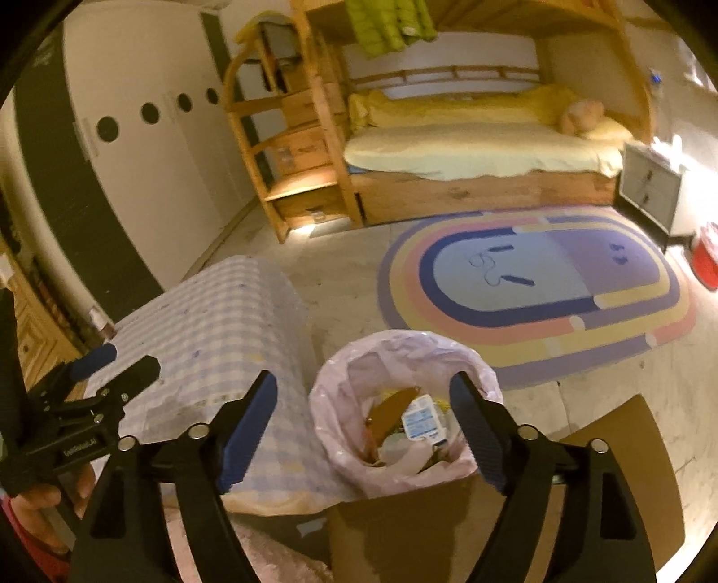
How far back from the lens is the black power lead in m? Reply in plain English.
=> No black power lead in view, so I can't say.
